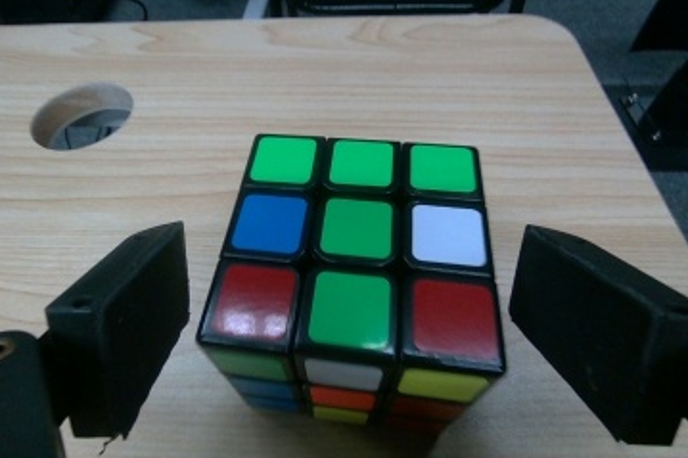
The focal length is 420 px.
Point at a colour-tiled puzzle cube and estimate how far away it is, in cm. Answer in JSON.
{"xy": [349, 328], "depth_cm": 7.6}
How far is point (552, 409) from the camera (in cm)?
11.7
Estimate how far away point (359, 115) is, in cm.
19.2
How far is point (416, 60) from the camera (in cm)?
21.4
